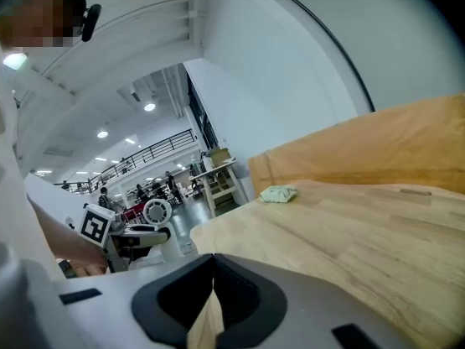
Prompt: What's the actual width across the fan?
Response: 6.3 centimeters

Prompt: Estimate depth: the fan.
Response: 25.9 centimeters

